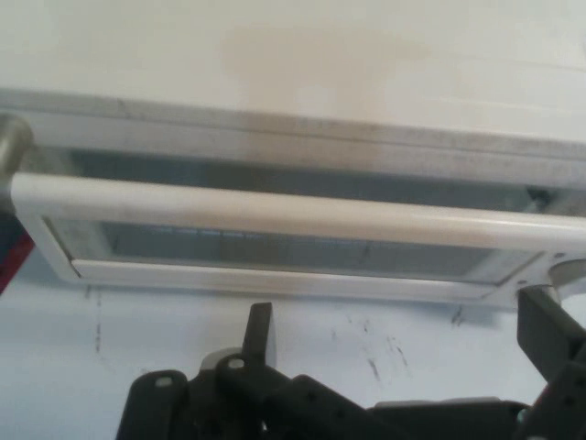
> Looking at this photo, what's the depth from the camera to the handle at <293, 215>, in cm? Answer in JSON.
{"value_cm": 29.5}
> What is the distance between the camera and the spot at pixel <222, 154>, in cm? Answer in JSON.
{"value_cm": 32.8}
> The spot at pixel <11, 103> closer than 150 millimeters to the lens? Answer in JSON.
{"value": false}
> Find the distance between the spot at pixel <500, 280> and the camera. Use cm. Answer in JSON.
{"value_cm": 51.7}
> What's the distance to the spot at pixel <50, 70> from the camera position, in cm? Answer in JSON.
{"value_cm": 29.5}
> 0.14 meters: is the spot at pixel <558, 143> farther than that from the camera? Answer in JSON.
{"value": true}
